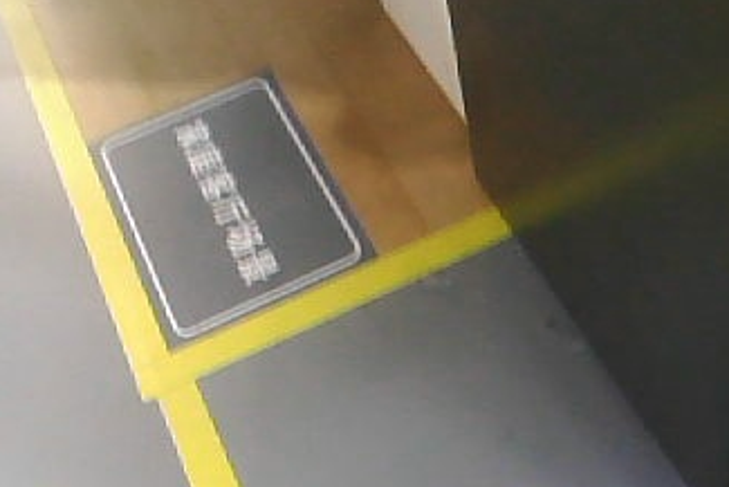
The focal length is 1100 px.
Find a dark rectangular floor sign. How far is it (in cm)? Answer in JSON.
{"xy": [236, 218], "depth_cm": 152.5}
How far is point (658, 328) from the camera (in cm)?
104.0
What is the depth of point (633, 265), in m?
1.022
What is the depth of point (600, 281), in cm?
114.8
